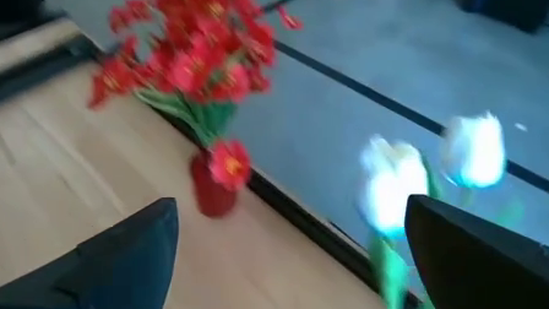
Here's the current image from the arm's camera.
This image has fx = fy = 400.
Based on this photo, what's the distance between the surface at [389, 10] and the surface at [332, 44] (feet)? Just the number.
1.9
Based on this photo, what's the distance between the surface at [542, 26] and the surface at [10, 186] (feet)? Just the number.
9.9
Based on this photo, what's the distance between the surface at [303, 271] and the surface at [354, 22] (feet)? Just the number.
7.9
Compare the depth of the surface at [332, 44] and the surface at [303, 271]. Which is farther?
surface at [332, 44]
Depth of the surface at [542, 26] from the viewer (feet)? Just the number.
8.5
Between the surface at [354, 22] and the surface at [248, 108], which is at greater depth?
surface at [354, 22]
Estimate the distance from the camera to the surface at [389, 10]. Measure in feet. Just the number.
9.0
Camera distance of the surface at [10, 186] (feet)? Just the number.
1.9
